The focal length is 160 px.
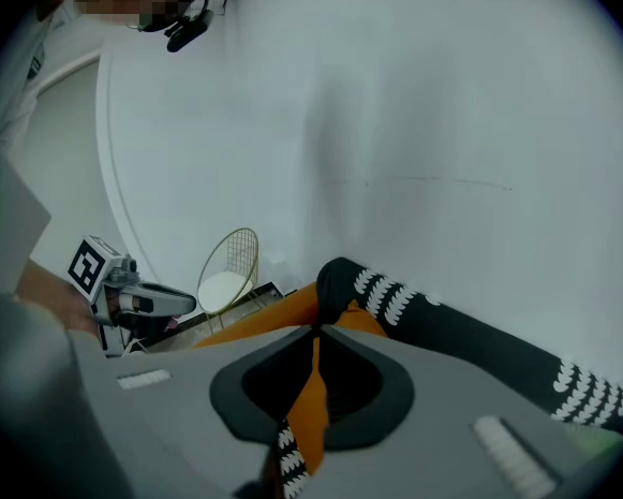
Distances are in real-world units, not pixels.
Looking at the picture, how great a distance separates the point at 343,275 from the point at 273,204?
2.118 ft

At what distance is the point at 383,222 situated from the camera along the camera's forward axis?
0.442m

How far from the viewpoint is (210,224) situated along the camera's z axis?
114.1cm

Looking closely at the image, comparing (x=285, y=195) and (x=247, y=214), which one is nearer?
(x=285, y=195)

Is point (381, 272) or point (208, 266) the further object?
point (208, 266)

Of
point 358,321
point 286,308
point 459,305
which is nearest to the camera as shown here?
point 459,305

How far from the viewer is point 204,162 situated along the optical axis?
3.208ft

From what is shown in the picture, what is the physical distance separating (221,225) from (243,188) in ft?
1.122

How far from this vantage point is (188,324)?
1258 mm

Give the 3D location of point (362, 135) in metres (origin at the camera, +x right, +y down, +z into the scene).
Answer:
(0.138, -0.312, 0.376)

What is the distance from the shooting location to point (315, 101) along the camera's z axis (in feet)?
1.440

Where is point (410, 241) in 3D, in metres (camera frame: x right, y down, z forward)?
(0.265, -0.020, 0.391)

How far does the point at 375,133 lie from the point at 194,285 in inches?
62.16

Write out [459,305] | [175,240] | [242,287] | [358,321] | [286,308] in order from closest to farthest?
[459,305]
[358,321]
[286,308]
[242,287]
[175,240]

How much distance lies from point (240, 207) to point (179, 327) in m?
1.281

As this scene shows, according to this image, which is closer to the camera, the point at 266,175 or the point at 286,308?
the point at 286,308

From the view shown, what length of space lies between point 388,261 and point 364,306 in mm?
170

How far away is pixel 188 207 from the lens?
102.5 cm

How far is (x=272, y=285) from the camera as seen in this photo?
1561 millimetres

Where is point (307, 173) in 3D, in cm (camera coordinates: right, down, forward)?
(-2.0, -31.8, 63.8)

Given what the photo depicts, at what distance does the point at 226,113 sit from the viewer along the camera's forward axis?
0.912 metres

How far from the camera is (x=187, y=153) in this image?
89.8 cm

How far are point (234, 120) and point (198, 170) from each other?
1.481ft
